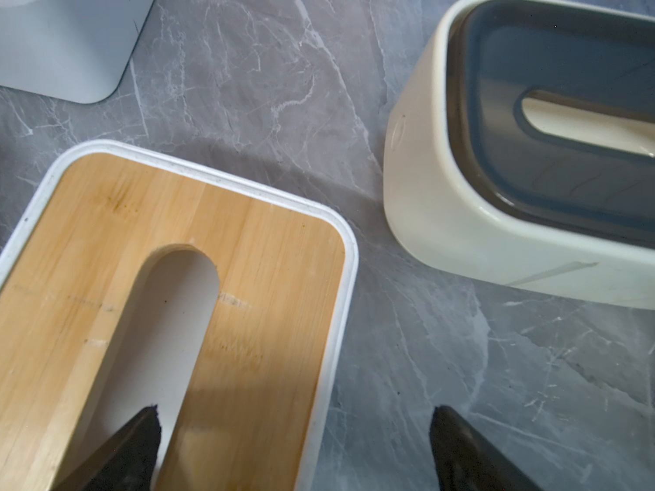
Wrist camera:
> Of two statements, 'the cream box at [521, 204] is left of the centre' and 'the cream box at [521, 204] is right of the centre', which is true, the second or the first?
the second
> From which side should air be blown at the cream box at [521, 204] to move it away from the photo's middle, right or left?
left
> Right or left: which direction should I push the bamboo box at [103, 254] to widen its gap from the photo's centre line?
left
